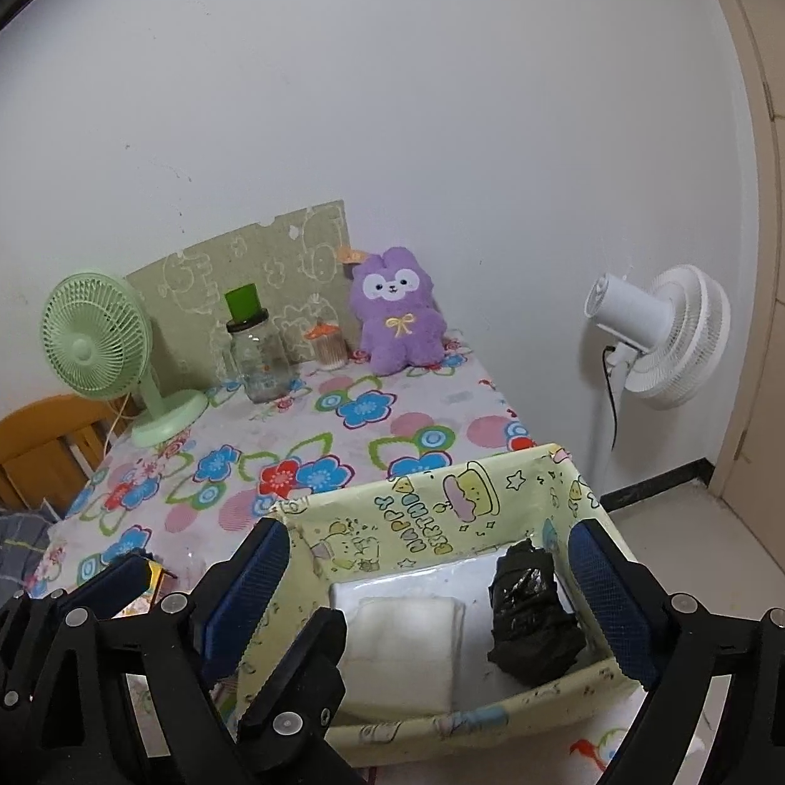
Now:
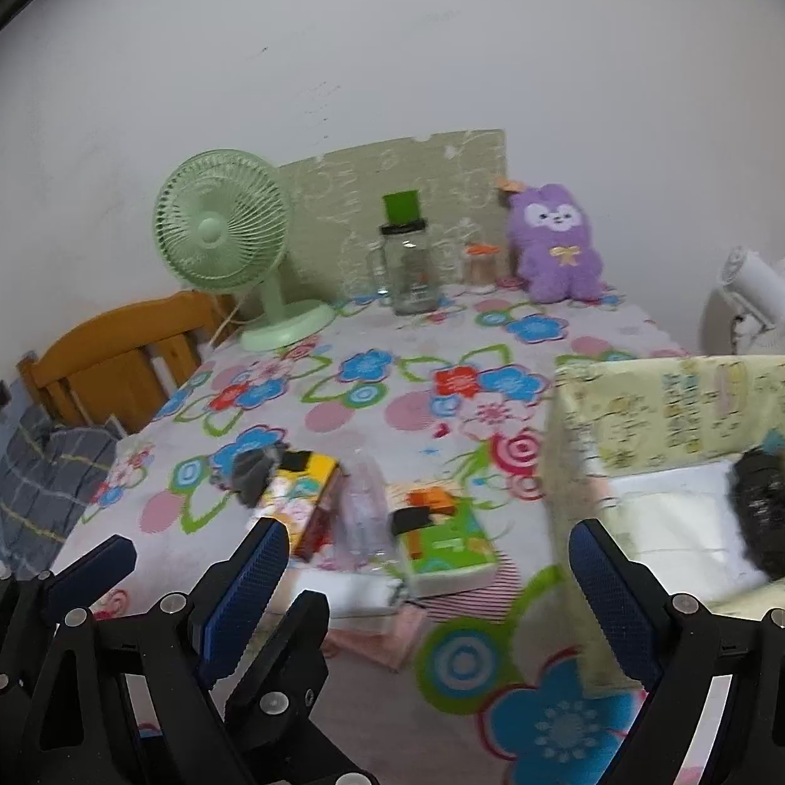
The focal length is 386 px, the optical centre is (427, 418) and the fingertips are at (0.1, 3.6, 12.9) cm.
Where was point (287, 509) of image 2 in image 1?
[136, 606]
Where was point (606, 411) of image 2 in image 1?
[328, 532]
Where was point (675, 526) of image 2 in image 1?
[396, 634]
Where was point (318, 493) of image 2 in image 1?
[152, 593]
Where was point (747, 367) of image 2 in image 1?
[488, 471]
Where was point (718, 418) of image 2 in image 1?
[464, 521]
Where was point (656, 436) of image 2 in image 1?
[393, 545]
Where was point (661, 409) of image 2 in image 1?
[385, 526]
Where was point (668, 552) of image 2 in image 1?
[378, 660]
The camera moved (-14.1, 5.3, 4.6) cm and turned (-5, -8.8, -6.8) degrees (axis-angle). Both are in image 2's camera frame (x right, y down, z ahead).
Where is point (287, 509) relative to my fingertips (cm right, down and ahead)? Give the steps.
In image 1: (136, 606)
Lens distortion: too large to triangulate
Depth by eye: about 24.1 cm
Right of the camera: about -9.4 cm
Down from the camera: about 6.1 cm
From the fingertips = (right, down, depth) - fingertips = (-9.4, 6.1, 24.1) - (0.1, 3.6, 12.9) = (-9.5, 2.5, 11.2) cm
Between the fingers? no
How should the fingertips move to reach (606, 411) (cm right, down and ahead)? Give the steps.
In image 1: (328, 532)
Lens distortion: too large to triangulate
Depth by eye: about 21.0 cm
Right of the camera: about 10.5 cm
Down from the camera: about -0.4 cm
From the fingertips = (right, down, depth) - fingertips = (10.5, -0.4, 21.0) - (0.1, 3.6, 12.9) = (10.4, -4.0, 8.1) cm
Between the fingers? no
